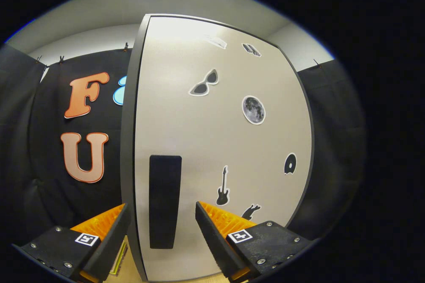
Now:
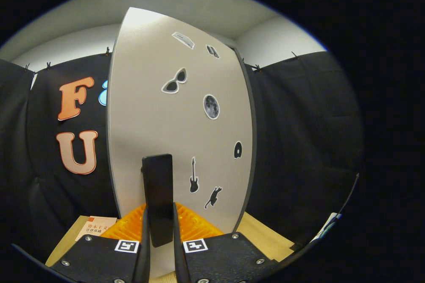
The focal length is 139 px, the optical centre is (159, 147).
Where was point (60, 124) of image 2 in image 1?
[66, 123]
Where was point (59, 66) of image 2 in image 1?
[72, 60]
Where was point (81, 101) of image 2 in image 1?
[92, 98]
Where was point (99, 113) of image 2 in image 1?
[112, 113]
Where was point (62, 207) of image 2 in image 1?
[61, 214]
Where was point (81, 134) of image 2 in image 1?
[88, 137]
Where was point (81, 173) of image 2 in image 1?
[85, 181]
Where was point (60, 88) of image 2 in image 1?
[71, 83]
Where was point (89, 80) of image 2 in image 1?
[103, 76]
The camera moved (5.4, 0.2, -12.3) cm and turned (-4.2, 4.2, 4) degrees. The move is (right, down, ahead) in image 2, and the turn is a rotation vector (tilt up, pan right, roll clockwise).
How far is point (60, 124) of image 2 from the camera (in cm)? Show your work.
Match in image 1: (66, 123)
Lens distortion: too large to triangulate
Estimated depth ≈ 74.9 cm
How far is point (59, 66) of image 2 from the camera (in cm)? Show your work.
Match in image 1: (72, 60)
Lens distortion: too large to triangulate
Estimated depth ≈ 70.4 cm
